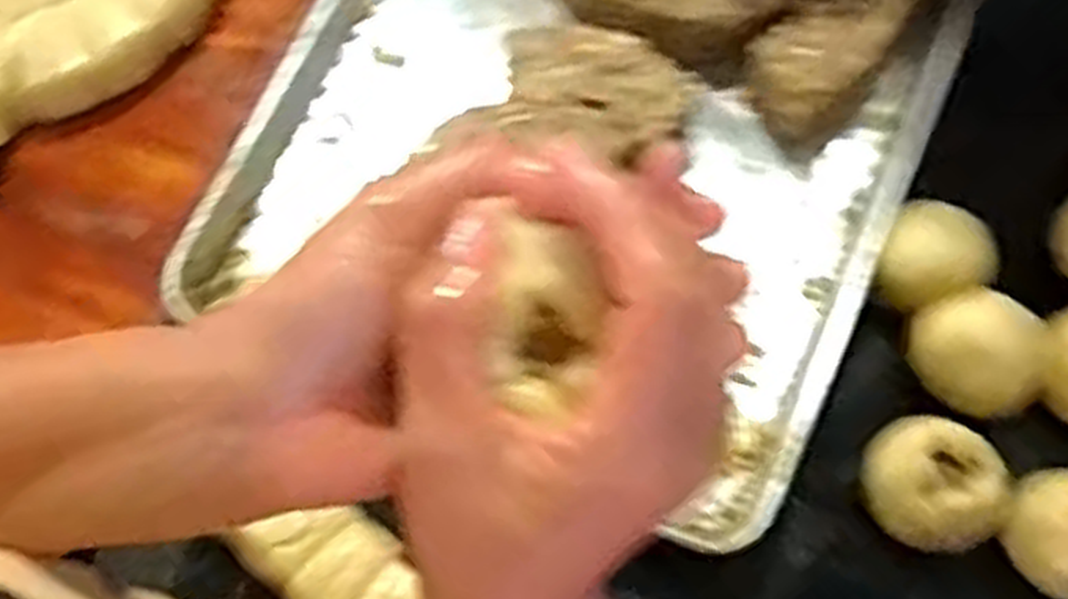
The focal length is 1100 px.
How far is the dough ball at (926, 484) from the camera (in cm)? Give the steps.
Endpoints: (859, 484), (1014, 484)
Real span: about 9.3 cm
Span in pixels = 1014 - 859 = 155 px
Depth = focal length * real span / span in pixels = 1100 * 9.3 / 155 = 66.0 cm
